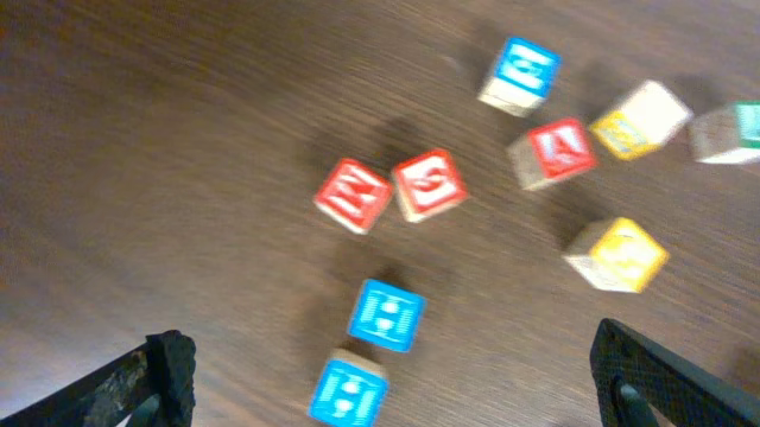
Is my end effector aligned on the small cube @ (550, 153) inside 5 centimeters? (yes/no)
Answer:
No.
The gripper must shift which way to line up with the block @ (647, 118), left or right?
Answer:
Hmm, right.
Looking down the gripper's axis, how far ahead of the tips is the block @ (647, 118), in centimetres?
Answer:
Roughly 15.7 centimeters.
